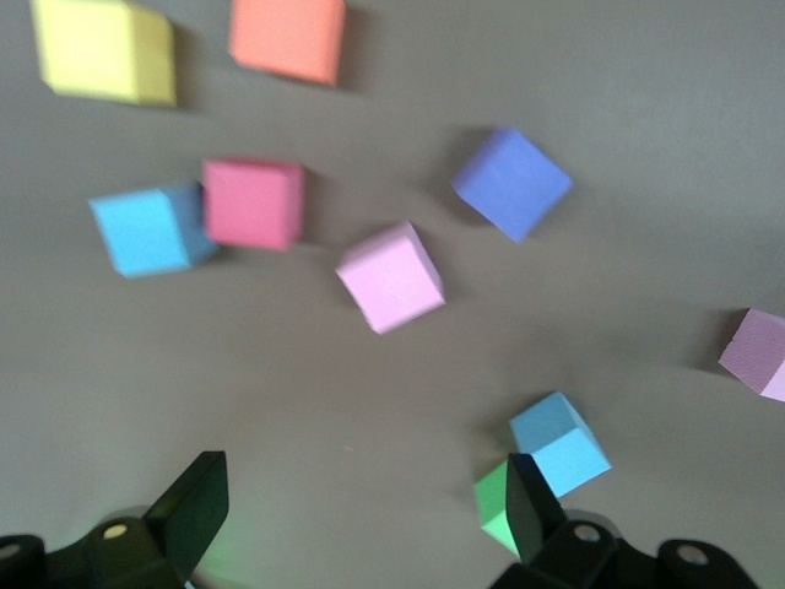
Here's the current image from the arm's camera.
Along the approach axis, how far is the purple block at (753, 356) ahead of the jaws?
25.8 cm

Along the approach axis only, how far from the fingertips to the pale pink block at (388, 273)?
22.0 cm

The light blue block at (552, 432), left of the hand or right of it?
right

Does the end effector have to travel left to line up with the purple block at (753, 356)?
no

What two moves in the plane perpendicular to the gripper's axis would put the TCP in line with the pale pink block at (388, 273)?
0.3 cm right; 6.4 cm up

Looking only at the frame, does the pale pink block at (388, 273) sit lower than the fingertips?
no

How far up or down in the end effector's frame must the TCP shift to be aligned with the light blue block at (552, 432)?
8.6 cm down

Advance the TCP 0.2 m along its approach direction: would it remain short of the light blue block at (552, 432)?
yes

